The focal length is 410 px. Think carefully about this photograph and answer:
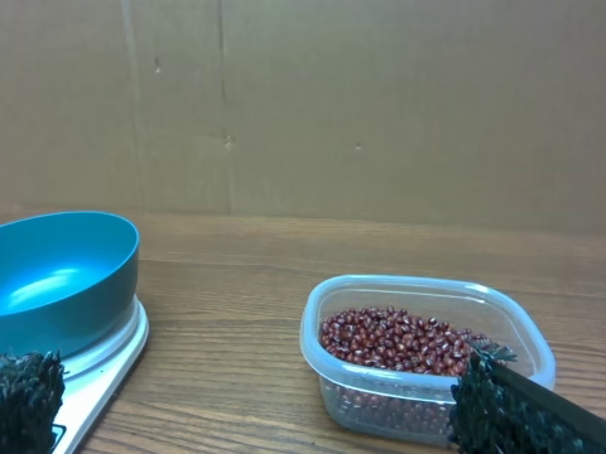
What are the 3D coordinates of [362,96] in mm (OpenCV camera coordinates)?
(80, -177, 563)

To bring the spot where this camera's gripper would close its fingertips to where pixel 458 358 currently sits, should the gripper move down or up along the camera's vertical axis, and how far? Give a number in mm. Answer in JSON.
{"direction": "down", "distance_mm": 61}

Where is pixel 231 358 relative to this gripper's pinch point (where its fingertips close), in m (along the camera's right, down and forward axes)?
(-0.054, 0.082, 0.264)

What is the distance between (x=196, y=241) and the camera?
0.561 m

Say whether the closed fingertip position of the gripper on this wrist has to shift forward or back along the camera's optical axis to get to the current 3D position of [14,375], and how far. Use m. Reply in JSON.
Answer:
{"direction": "back", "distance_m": 0.022}

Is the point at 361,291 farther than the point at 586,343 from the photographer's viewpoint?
No

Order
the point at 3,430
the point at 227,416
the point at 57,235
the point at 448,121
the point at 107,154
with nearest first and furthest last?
the point at 3,430 → the point at 227,416 → the point at 57,235 → the point at 448,121 → the point at 107,154

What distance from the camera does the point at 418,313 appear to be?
0.349 metres

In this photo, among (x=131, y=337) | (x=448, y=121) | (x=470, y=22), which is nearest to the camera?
(x=131, y=337)

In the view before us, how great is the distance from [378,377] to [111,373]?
0.204 meters

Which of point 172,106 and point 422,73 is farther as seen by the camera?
point 172,106

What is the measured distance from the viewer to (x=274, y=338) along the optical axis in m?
0.385

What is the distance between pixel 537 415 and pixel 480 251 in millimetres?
510

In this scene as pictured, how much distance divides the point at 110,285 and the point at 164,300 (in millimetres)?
150

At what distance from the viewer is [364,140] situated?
1.920 ft

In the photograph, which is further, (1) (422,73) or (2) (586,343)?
(1) (422,73)

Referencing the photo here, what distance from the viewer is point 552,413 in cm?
7.1

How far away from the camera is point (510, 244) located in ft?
1.865

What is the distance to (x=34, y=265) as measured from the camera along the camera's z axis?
375 millimetres

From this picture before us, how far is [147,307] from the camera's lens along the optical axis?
0.421m

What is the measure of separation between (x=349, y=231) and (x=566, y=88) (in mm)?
322

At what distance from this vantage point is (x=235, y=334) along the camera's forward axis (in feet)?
1.269

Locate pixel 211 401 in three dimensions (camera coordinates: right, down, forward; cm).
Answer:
(-7.2, 13.7, 31.5)

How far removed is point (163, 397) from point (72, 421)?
0.224ft

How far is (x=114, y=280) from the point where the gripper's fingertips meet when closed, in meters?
0.237

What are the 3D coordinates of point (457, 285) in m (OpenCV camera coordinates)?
(0.124, 0.047, 0.343)

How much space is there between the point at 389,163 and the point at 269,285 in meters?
0.258
